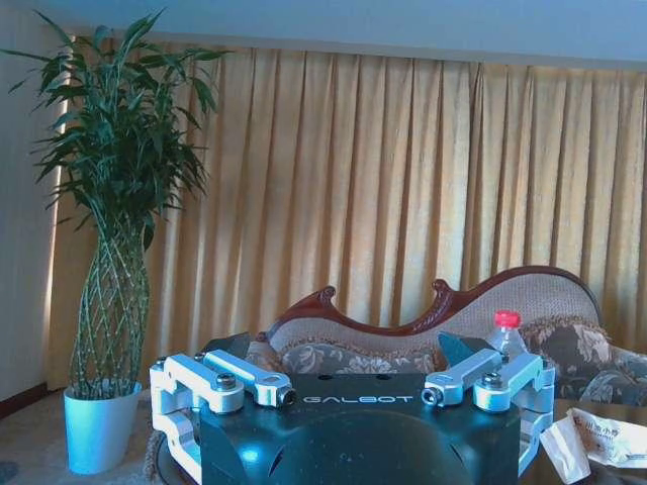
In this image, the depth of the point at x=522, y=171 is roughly 256.1 centimetres.
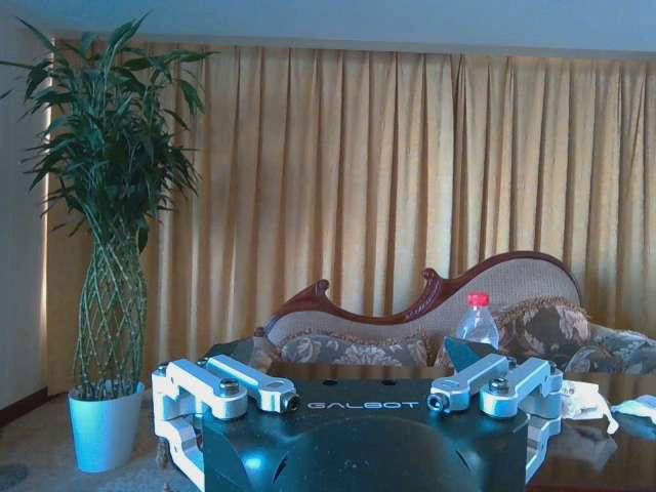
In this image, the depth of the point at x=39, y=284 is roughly 255.0 centimetres.
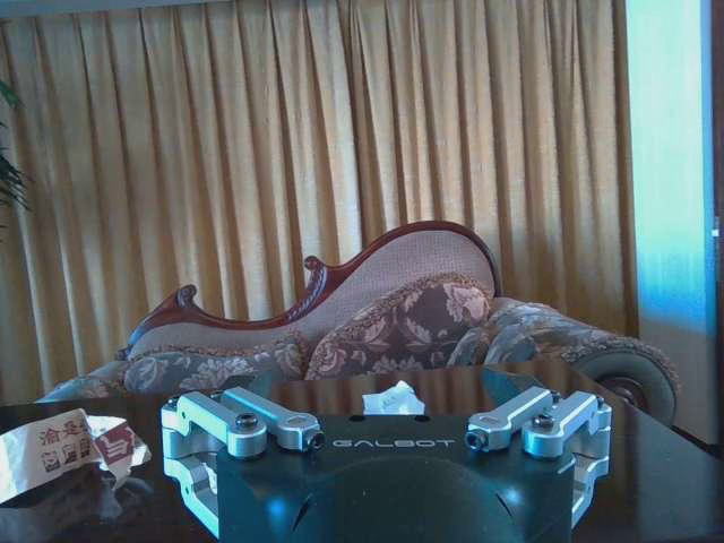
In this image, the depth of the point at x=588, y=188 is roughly 250.9 centimetres.
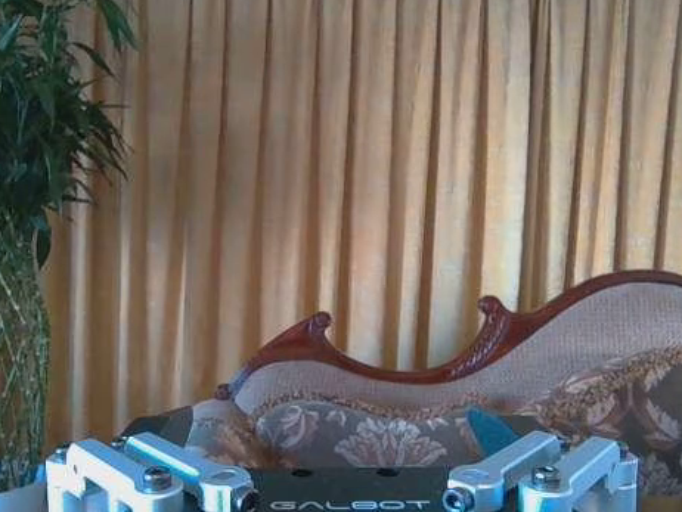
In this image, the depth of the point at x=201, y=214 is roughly 245.9 centimetres.
